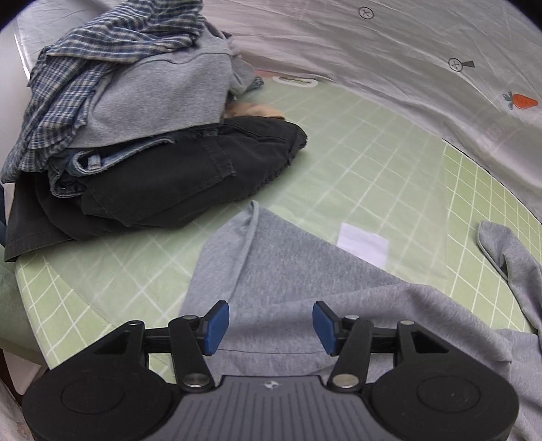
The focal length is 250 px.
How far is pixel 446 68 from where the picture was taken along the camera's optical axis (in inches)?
11.76

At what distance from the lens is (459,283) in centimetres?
25.1

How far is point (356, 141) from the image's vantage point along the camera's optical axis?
370mm

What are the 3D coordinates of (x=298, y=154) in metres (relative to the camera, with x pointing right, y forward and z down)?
(0.041, 0.350, -0.137)

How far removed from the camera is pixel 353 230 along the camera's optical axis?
285 millimetres

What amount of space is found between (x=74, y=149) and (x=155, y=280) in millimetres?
172

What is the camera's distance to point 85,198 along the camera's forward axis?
0.728 feet

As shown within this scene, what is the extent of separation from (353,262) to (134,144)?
0.264 metres

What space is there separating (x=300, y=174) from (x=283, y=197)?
0.047 metres

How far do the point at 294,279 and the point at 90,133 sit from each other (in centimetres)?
26.2

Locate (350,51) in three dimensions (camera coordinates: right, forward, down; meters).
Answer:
(0.170, 0.399, -0.421)

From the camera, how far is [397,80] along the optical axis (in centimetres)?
39.5

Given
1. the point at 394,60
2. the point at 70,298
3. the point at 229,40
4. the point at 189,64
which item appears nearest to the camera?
the point at 189,64

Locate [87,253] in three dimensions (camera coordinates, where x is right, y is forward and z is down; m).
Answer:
(-0.242, 0.272, 0.006)

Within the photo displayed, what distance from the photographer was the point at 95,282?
0.832 ft

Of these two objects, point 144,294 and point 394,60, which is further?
point 394,60

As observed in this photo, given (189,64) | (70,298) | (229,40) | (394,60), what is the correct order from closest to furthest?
(189,64)
(70,298)
(229,40)
(394,60)

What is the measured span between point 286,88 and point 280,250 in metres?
0.394

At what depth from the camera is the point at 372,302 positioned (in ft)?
0.697

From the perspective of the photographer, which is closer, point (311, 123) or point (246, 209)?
point (246, 209)

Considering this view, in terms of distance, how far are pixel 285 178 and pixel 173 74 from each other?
0.193 metres

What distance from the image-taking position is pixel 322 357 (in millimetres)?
207
